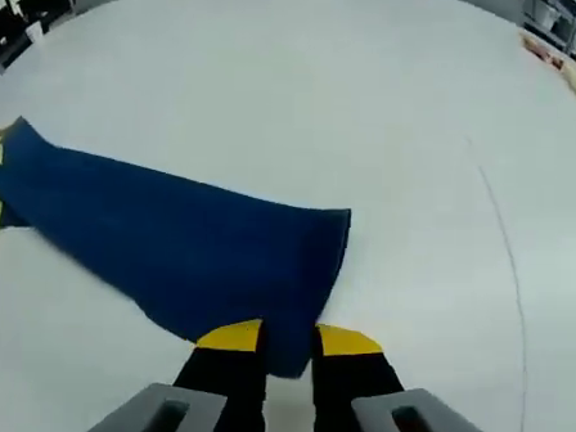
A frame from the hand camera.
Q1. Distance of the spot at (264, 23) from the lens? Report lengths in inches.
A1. 12.1

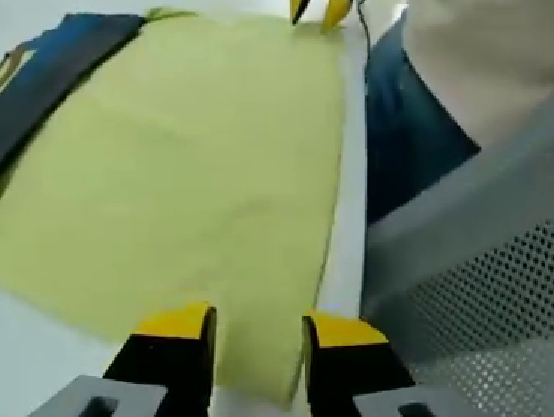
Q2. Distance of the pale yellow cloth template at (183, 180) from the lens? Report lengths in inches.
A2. 7.8

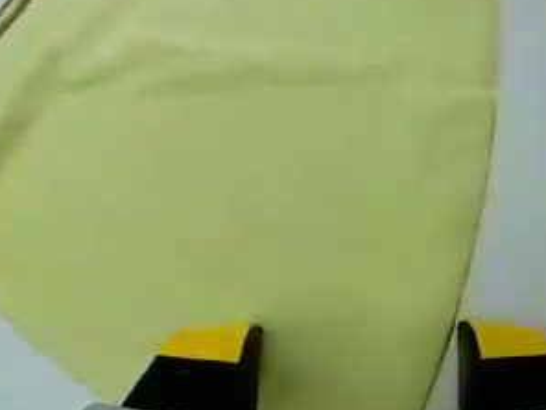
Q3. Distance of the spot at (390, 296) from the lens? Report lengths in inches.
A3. 5.1

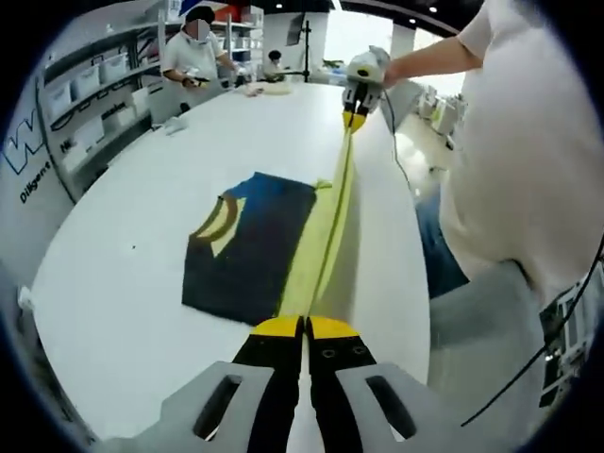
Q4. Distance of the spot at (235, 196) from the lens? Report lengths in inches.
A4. 16.6

